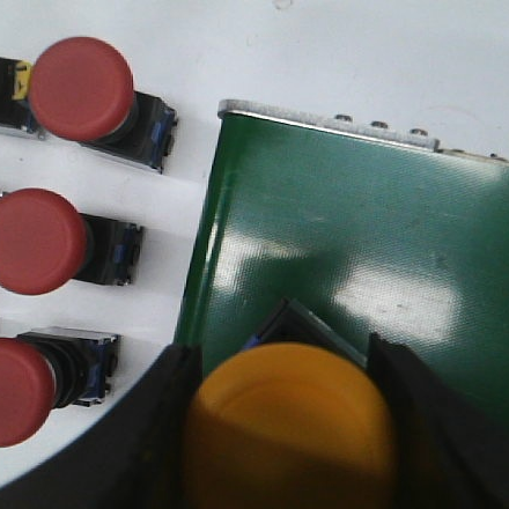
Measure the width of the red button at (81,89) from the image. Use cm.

Roughly 3.6cm.

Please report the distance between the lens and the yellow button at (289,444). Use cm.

9.9cm from the camera.

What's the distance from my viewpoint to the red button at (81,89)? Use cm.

I'd estimate 20.3cm.

